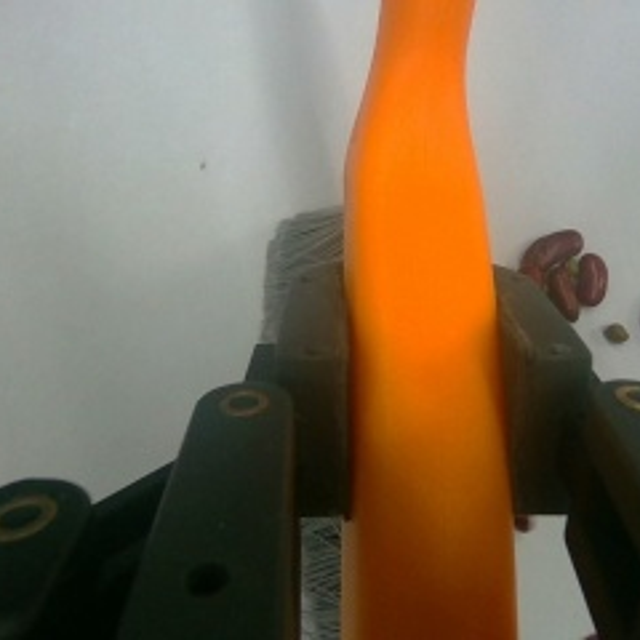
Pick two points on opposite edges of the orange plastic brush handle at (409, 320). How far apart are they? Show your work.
Real size ≈ 2.1 cm
Opposite edges: (353, 320), (494, 320)
Size in pixels = 494 - 353 = 141 px
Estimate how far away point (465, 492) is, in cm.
7.8
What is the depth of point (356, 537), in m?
0.08
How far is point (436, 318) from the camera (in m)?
0.08
